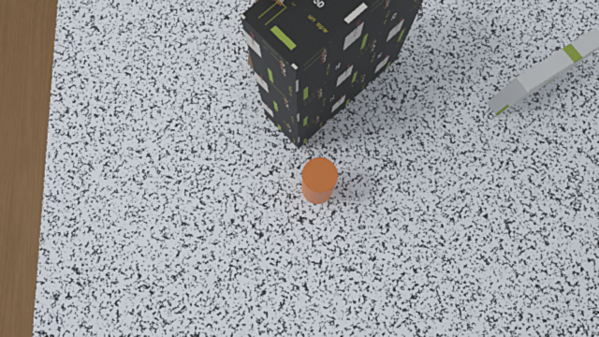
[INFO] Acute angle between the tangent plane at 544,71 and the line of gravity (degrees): 90
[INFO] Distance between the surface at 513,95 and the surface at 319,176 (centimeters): 18.5
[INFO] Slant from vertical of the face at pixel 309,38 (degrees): 90
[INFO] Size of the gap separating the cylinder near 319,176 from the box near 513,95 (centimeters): 16.8
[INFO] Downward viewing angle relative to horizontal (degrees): 77
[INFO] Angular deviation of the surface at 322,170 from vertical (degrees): 90
